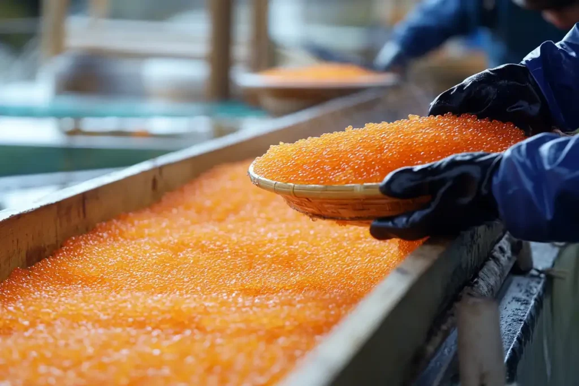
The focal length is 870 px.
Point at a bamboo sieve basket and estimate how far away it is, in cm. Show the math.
Pixel: (338, 199)
Edge pixels: (251, 180), (425, 203)
Span in the image = sqrt((425 - 251)^2 + (203 - 180)^2) = 176 px
Actual span: about 21.2 cm
Depth = focal length * actual span / span in the image = 870 * 21.2 / 176 = 104.8 cm
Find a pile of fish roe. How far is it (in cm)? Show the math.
Pixel: (383, 148)
Edge pixels: (254, 169), (517, 128)
Span in the image = sqrt((517 - 254)^2 + (169 - 128)^2) = 266 px
Actual span: about 34.4 cm
Depth = focal length * actual span / span in the image = 870 * 34.4 / 266 = 112.5 cm
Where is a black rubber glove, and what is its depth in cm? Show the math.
Pixel: (448, 196)
Edge pixels: (370, 228), (500, 163)
Span in the image = sqrt((500 - 370)^2 + (228 - 163)^2) = 145 px
Actual span: about 16.6 cm
Depth = focal length * actual span / span in the image = 870 * 16.6 / 145 = 99.6 cm
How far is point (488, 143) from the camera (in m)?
1.110
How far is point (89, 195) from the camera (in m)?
1.327
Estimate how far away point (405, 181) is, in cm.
99.0
